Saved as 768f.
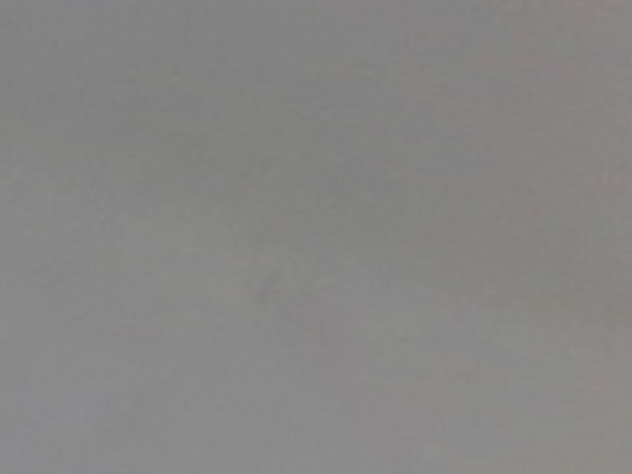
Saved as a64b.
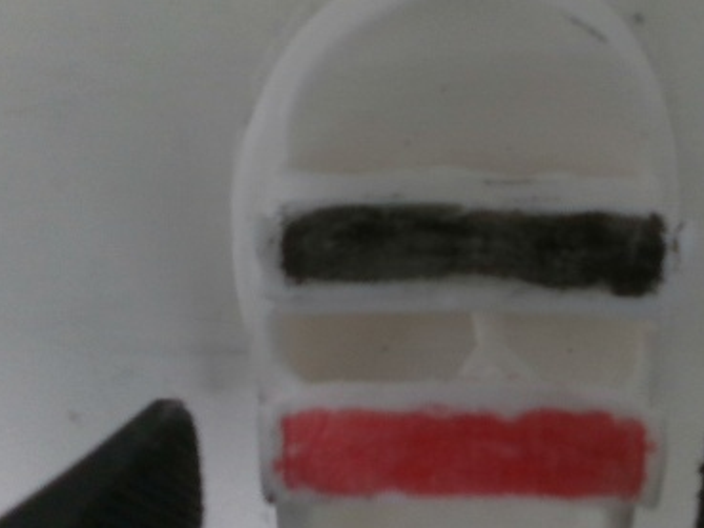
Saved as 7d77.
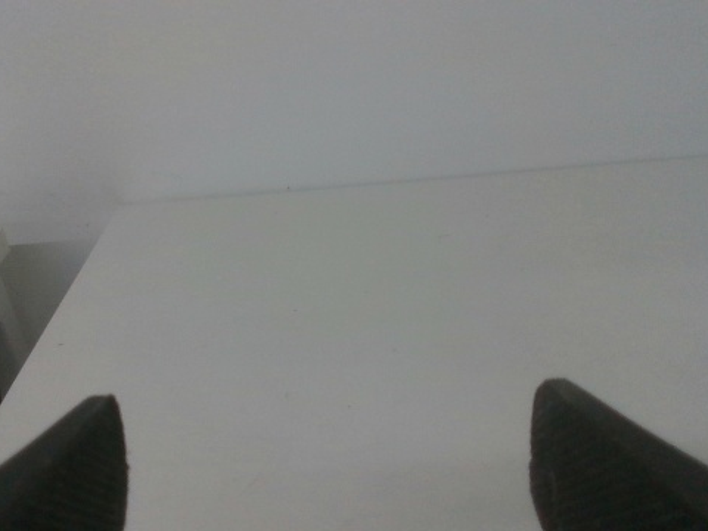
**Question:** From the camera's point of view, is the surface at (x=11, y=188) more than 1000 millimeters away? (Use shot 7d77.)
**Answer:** No.

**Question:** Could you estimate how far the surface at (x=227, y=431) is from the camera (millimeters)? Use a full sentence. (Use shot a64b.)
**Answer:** The camera sees the surface at (x=227, y=431) at a depth of 148 millimeters.

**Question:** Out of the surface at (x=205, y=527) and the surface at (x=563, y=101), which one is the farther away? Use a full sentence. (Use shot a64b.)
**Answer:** For the surface at (x=205, y=527) versus the surface at (x=563, y=101), the deeper object is the surface at (x=205, y=527).

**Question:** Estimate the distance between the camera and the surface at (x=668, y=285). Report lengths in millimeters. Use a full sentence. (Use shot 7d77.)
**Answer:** In camera coordinates, the surface at (x=668, y=285) has a depth of 458 millimeters.

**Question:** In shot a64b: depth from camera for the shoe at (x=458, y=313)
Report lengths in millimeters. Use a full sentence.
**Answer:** In camera coordinates, the shoe at (x=458, y=313) has a depth of 107 millimeters.

